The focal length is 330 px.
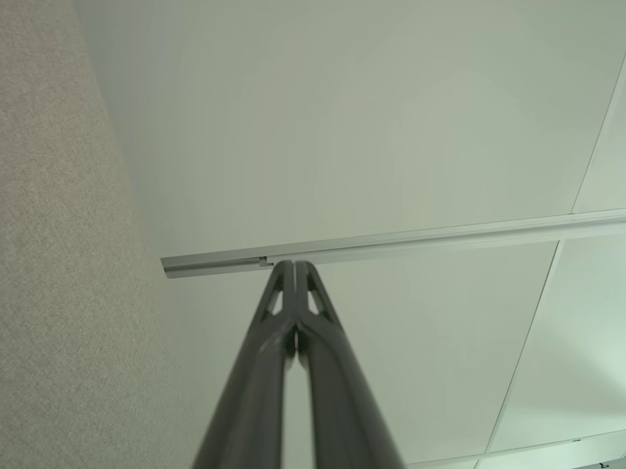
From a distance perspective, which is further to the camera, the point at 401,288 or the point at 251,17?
the point at 401,288

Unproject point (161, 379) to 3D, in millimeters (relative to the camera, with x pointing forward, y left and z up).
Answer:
(363, 171, -165)

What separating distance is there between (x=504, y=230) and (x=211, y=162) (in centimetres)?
67.0

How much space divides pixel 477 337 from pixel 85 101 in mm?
989

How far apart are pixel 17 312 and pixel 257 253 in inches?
23.41

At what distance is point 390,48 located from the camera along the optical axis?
23.82 inches

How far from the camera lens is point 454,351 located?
3.029 feet

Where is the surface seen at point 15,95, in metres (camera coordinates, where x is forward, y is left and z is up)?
(0.204, 0.192, 0.090)

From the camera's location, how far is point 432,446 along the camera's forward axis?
1116 millimetres

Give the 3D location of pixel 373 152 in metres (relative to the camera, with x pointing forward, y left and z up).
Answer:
(0.681, -0.122, 0.167)

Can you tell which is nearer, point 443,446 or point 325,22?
point 325,22

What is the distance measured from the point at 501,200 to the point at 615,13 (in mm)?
385

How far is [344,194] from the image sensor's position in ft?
2.352

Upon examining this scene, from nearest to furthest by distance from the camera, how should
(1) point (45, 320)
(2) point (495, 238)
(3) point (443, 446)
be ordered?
1. (1) point (45, 320)
2. (2) point (495, 238)
3. (3) point (443, 446)

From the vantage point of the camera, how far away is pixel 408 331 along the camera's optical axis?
34.75 inches

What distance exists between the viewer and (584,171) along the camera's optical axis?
2.399ft

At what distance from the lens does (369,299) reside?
32.86 inches

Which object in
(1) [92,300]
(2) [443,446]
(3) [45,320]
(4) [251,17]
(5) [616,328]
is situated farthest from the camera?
(2) [443,446]

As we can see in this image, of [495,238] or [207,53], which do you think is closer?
[207,53]

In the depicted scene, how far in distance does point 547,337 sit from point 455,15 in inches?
34.26

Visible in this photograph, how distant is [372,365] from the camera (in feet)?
3.022

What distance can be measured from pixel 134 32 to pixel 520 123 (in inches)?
29.11

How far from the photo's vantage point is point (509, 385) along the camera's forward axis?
1012mm
